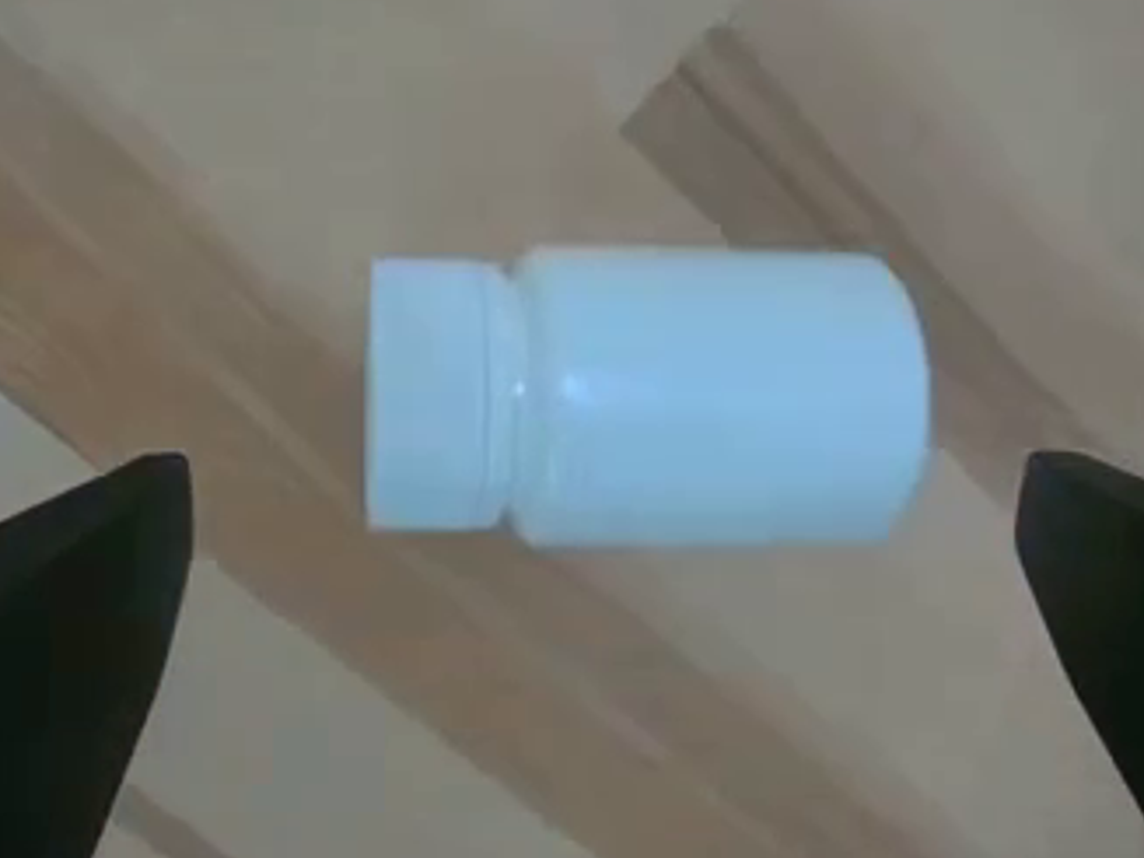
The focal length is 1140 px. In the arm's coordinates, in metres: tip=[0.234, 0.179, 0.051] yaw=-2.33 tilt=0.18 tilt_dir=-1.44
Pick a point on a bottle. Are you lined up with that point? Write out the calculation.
Bottle: pixel (624, 397)
Going straight down, the gripper lands at: (564, 404)
Error right in the image: about 0.008 m
Error up in the image: about 0.001 m
Image right, in the arm's axes = (cos(yaw), sin(yaw)) = (cos(-2.33), sin(-2.33)) = (-0.688, -0.725)
Image up, in the arm's axes = (-sin(yaw), cos(yaw)) = (0.725, -0.688)
Move = error right * image right + error up * image up = 0.008 * (-0.688, -0.725) + 0.001 * (0.725, -0.688) = (-0.005, -0.006) m
Goal = tip + move = (0.234, 0.179) + (-0.005, -0.006) = (0.229, 0.173) m
Distance to move = sqrt((-0.005)^2 + (-0.006)^2) = 0.008 m
Lined up (within 0.02 m)? 0.008 < 0.02, so yes
